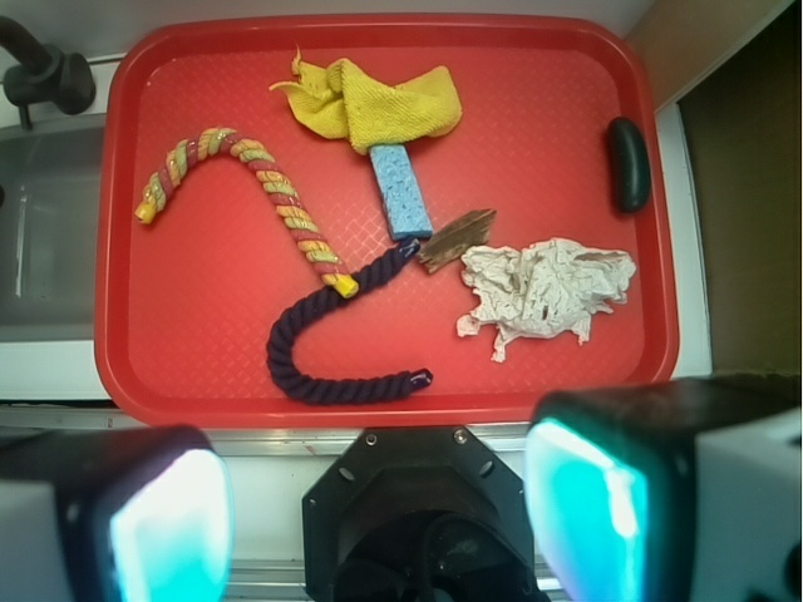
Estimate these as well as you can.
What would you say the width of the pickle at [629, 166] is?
About 2.6 cm

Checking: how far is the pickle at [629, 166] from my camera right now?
About 28.4 cm

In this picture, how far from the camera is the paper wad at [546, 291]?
About 26.1 cm

